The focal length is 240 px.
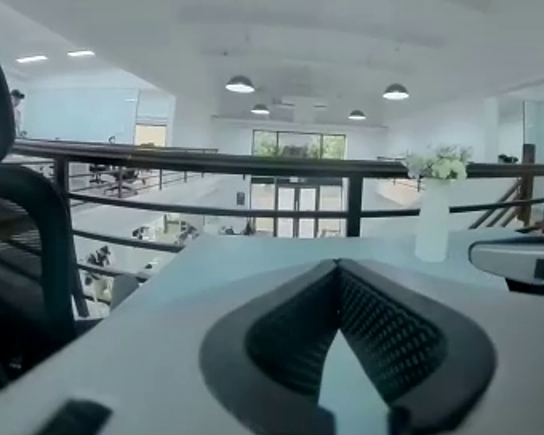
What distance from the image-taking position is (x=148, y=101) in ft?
17.06

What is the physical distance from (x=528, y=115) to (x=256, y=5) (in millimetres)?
5875

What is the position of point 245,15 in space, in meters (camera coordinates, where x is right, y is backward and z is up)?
(-0.699, -3.424, 3.580)

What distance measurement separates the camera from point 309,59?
182.29 inches

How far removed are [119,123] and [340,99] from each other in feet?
19.02

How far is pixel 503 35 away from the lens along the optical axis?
182.1cm

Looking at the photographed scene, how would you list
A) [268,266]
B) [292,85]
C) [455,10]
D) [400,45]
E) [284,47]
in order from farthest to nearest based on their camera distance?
[292,85]
[284,47]
[400,45]
[455,10]
[268,266]

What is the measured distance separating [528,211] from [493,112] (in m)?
2.06

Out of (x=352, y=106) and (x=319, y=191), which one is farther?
(x=319, y=191)

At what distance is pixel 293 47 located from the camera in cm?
430.7

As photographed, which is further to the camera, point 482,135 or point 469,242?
point 482,135

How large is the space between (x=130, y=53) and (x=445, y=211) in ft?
15.37

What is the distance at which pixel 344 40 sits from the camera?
3765 millimetres

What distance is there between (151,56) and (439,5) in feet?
17.17

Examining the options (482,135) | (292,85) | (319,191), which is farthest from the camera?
(319,191)

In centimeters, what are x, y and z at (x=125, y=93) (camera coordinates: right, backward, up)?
(-358.3, -492.8, 258.9)

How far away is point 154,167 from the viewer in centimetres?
101.0

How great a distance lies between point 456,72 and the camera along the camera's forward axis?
3.16 meters

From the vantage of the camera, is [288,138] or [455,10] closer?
[455,10]

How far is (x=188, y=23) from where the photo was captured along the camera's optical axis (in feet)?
12.07

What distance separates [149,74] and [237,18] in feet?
6.49

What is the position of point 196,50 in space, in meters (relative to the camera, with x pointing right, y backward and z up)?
(-1.953, -4.642, 3.622)

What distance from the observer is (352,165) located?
935 mm
